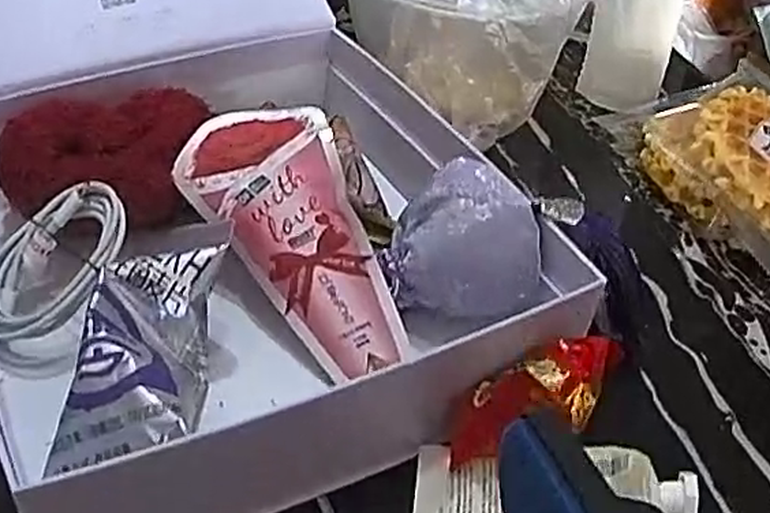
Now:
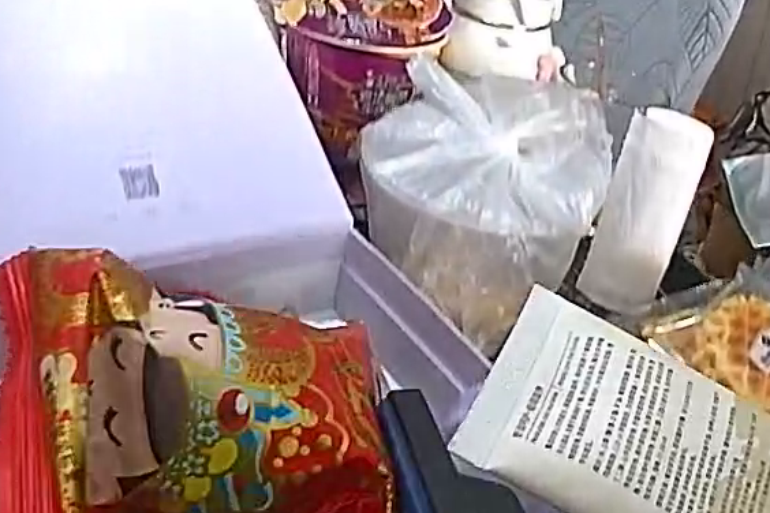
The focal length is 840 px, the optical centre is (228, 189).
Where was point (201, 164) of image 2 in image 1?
out of view
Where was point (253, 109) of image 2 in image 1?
out of view
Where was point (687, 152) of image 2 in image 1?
out of view
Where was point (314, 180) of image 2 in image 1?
out of view
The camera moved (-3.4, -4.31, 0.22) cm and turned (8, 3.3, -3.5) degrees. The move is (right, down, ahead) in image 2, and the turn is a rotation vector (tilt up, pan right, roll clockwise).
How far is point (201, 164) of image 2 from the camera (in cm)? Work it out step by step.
In image 1: out of view, so can't triangulate
Depth by eye ≈ 45.0 cm
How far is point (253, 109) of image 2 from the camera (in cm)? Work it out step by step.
In image 1: out of view, so can't triangulate
Depth by eye ≈ 47.8 cm
